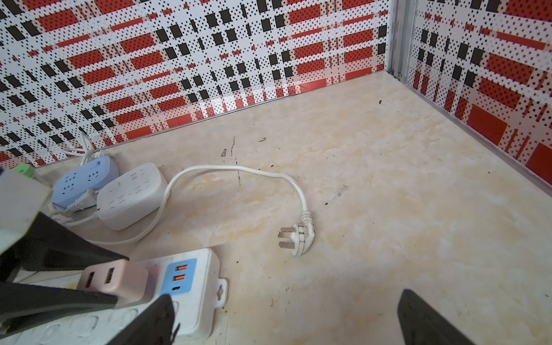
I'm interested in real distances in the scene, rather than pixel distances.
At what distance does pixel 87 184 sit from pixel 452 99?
0.679 m

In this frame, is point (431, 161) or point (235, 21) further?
point (235, 21)

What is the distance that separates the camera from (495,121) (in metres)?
0.345

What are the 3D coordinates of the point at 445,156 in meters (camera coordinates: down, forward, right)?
(-0.020, 0.298, 0.229)

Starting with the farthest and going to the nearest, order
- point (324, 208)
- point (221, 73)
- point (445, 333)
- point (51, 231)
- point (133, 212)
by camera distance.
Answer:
1. point (221, 73)
2. point (133, 212)
3. point (324, 208)
4. point (51, 231)
5. point (445, 333)

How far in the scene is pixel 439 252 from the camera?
0.216 meters

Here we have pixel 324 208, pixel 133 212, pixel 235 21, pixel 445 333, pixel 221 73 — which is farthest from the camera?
pixel 221 73

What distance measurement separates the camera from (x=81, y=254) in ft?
0.616

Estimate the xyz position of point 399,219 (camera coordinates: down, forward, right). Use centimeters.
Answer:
(5.0, 25.1, 14.0)

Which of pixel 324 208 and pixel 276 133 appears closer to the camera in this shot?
pixel 324 208

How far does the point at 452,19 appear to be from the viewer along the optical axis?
38.2cm

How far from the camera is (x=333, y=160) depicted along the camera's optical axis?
0.345 meters

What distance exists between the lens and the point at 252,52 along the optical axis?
1.754 feet

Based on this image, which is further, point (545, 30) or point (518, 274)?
point (545, 30)

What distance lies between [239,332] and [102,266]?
0.435ft

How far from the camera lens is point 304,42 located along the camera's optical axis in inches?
20.70

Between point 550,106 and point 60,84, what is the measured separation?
2.850 ft

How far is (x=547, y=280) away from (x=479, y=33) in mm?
337

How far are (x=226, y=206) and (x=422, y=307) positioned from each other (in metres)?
0.280

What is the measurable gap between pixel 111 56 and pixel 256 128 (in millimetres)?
353

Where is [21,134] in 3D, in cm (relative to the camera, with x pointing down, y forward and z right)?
(-8.8, 58.4, -63.0)

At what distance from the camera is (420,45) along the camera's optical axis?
0.478m

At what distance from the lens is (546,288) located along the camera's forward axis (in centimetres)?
17.7
